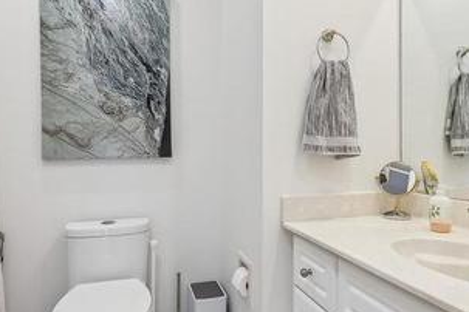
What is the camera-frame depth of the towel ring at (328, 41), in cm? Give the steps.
Edge pixels: (316, 44), (350, 44)
Physical size across the line of sight ≈ 13.5 cm
Apparent size = 350 - 316 = 34 px
Focal length ≈ 340 px
Depth = focal length * physical size / apparent size = 340 * 13.5 / 34 = 135.0 cm
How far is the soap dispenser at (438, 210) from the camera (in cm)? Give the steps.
Edge pixels: (440, 187), (440, 233)
Physical size across the line of sight ≈ 15.9 cm
Apparent size = 233 - 187 = 46 px
Depth = focal length * physical size / apparent size = 340 * 15.9 / 46 = 117.5 cm
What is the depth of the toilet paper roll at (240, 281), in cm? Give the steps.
Edge pixels: (241, 265), (240, 296)
Physical size across the line of sight ≈ 13.1 cm
Apparent size = sqrt((241 - 240)^2 + (296 - 265)^2) = 31 px
Depth = focal length * physical size / apparent size = 340 * 13.1 / 31 = 143.7 cm
